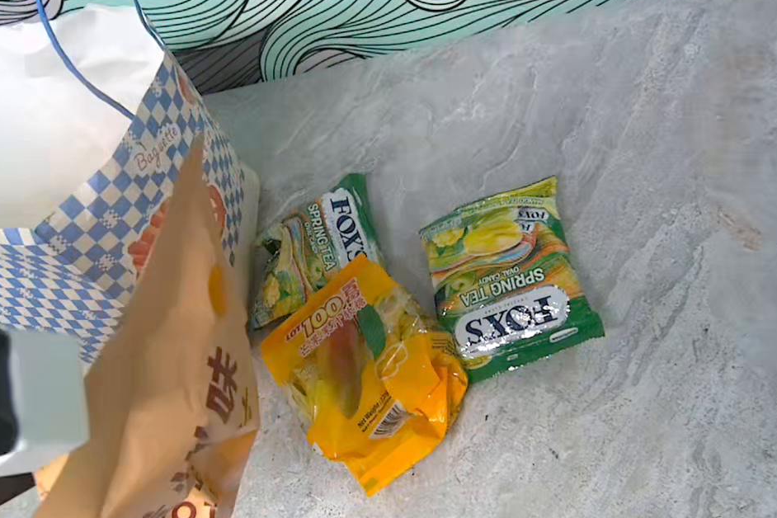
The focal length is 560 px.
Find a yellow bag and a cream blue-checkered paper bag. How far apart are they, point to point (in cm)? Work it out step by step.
Yellow bag: pixel (370, 373), depth: about 45.5 cm
Cream blue-checkered paper bag: pixel (46, 129), depth: about 60.6 cm
Gap in the image plane: about 42.3 cm
Depth gap = 60.6 - 45.5 = 15.1 cm
Straight-line distance = sqrt(gap in the image plane^2 + depth gap^2) = sqrt(42.3^2 + 15.1^2) = 44.9 cm
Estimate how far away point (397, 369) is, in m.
0.456
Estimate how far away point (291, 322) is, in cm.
51.1
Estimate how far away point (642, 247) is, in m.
0.490
